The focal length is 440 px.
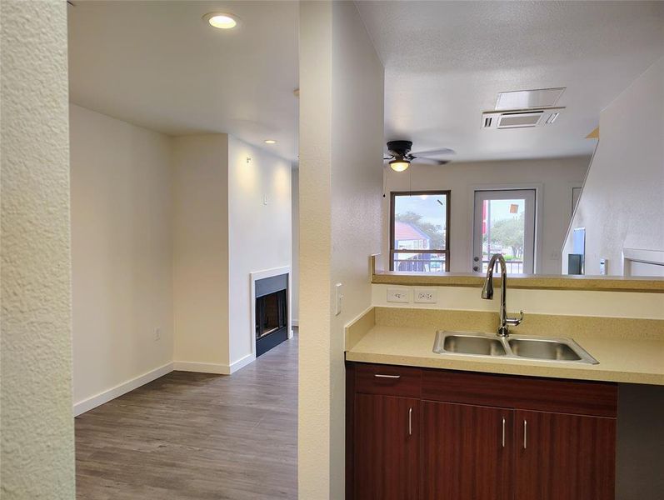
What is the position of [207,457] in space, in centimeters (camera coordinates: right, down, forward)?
(-80, 132, 281)

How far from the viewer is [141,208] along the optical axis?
4098 mm

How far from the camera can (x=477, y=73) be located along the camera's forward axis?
110 inches

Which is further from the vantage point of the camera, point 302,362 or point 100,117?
point 100,117

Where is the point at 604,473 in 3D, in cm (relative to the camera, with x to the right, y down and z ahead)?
(104, 86, 169)

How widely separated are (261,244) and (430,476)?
3.64 meters

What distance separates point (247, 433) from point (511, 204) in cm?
508

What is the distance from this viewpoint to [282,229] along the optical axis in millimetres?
5668

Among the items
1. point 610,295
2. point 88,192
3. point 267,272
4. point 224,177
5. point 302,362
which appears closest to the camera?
point 302,362

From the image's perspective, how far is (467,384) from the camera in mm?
1830

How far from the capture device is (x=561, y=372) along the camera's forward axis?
5.59 ft

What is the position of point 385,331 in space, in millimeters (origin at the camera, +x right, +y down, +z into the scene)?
(280, 427, 2318)

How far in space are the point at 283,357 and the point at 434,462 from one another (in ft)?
11.1

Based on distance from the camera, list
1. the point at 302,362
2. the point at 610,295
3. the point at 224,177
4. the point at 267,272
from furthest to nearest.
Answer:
the point at 267,272 → the point at 224,177 → the point at 610,295 → the point at 302,362

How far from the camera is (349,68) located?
195 cm

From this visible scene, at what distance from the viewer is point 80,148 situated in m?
3.40

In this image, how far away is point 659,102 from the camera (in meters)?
2.55

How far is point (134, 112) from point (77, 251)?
1195mm

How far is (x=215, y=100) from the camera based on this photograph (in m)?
3.28

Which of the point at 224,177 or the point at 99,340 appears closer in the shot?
the point at 99,340

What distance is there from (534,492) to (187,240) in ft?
12.3

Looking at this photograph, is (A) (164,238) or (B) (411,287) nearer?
(B) (411,287)

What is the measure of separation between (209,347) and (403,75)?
10.5 ft
